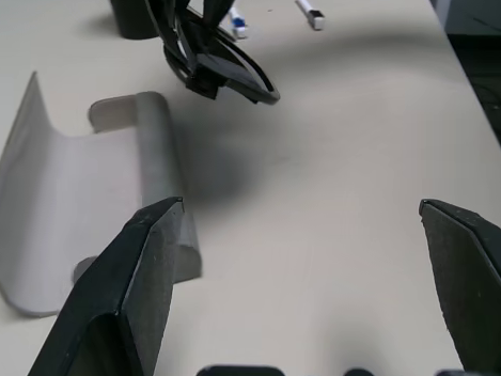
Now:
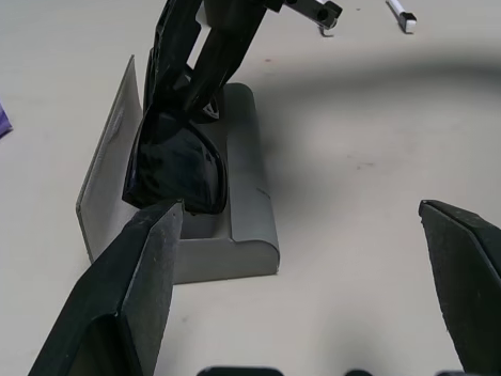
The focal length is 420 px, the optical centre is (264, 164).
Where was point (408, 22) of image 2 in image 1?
[316, 20]
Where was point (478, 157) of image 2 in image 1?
[386, 141]
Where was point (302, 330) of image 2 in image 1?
[229, 329]
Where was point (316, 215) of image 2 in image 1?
[238, 214]
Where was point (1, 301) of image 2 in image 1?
out of view
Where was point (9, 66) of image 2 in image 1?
out of view
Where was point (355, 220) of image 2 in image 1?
[275, 215]
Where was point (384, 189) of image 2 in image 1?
[301, 181]
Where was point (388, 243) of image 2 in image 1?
[307, 232]
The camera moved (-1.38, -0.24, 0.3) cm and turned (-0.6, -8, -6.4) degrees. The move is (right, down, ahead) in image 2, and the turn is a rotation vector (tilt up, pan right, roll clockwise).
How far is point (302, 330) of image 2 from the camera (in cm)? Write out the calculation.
In image 1: (229, 329)
Lens distortion: small
With the camera's turn undone = (229, 329) rotated by (0.6, 8, 6.4) degrees = (270, 322)
Disparity in x = 270 − 302 = -32 px
Pixels from centre = 270 − 264 = 6 px
Depth = (focal length × move right − pixels from centre × move ahead) / disparity = (420 × (-1.38) − 6 × 0.3) / (-32) = (-579.6 − 1.8) / (-32) = -581.4 / (-32) = 18.2 cm
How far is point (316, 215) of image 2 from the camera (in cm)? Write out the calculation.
In image 1: (238, 214)
Lens distortion: small
With the camera's turn undone = (238, 214) rotated by (0.6, 8, 6.4) degrees = (291, 210)
Disparity in x = 291 − 316 = -25 px
Pixels from centre = 291 − 264 = 27 px
Depth = (focal length × move right − pixels from centre × move ahead) / disparity = (420 × (-1.38) − 27 × 0.3) / (-25) = (-579.6 − 8.1) / (-25) = -587.7 / (-25) = 23.5 cm
